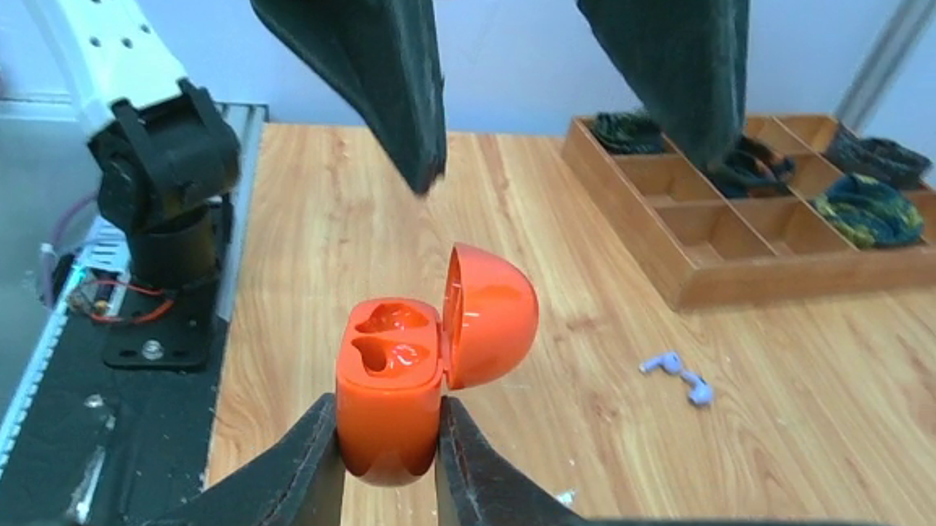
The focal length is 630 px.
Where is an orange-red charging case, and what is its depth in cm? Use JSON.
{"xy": [396, 356], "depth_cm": 12.2}
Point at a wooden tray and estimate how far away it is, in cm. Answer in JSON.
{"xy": [724, 247], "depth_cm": 59.9}
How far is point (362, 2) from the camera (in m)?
0.129
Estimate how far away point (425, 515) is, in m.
0.383
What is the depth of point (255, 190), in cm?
61.2
